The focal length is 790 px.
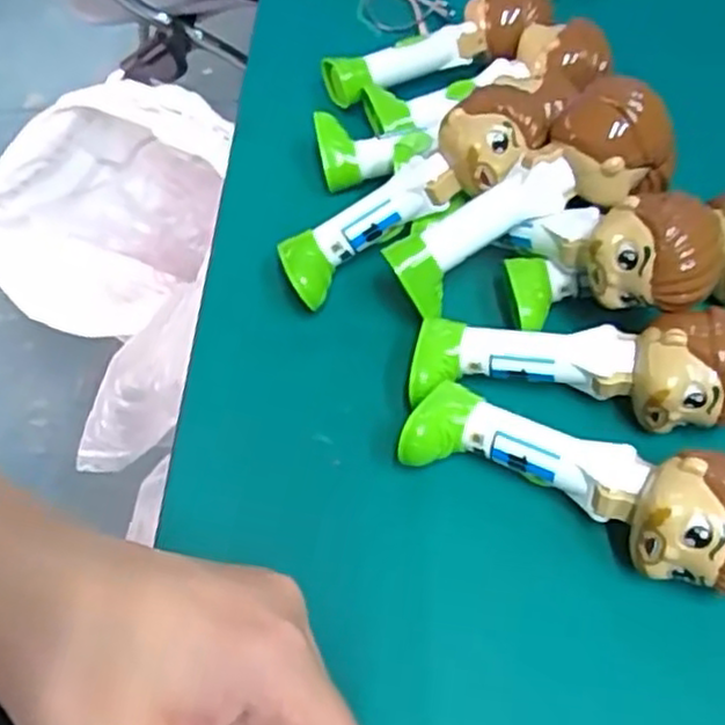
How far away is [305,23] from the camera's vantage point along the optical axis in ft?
1.621

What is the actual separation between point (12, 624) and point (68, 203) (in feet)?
2.898

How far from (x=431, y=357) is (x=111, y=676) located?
156 millimetres

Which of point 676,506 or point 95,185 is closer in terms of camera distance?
point 676,506

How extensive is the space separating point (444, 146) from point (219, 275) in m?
0.115

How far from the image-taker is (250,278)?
1.159ft

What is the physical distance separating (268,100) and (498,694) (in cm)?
32.0

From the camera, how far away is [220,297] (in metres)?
0.352

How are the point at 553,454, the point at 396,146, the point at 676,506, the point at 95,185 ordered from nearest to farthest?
the point at 676,506 < the point at 553,454 < the point at 396,146 < the point at 95,185

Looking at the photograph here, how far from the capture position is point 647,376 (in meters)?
0.273

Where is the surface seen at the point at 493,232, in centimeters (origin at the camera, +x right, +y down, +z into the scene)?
(5.3, -5.2, 31.6)

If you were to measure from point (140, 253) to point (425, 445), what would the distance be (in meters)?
0.850

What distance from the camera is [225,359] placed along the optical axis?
0.332 m

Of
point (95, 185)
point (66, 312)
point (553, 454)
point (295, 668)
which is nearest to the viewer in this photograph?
point (295, 668)

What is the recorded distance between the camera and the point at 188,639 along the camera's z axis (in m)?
0.203

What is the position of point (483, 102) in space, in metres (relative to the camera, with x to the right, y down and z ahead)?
(0.049, -0.105, 0.319)

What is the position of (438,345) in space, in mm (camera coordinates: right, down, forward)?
(29, -6, 303)

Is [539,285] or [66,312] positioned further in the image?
[66,312]

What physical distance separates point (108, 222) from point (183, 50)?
262 mm

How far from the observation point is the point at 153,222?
997 millimetres

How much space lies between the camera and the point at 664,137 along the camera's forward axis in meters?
0.306

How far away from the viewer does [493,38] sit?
41.7 centimetres

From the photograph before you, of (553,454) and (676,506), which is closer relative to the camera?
(676,506)
